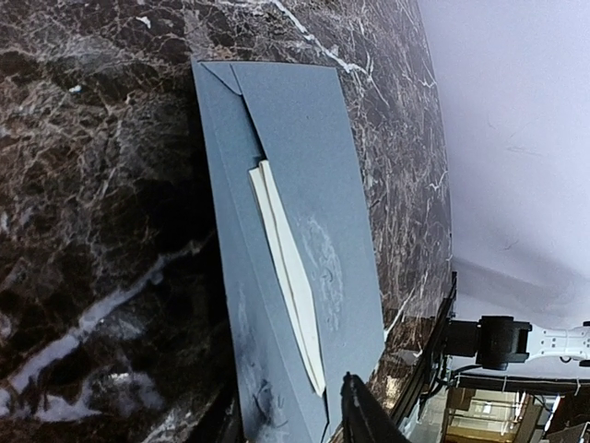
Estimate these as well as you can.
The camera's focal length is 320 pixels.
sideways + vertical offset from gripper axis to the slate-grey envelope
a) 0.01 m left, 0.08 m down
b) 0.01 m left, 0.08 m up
b) 0.01 m left, 0.08 m up
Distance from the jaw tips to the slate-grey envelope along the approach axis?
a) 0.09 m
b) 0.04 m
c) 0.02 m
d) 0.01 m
a) 0.09 m
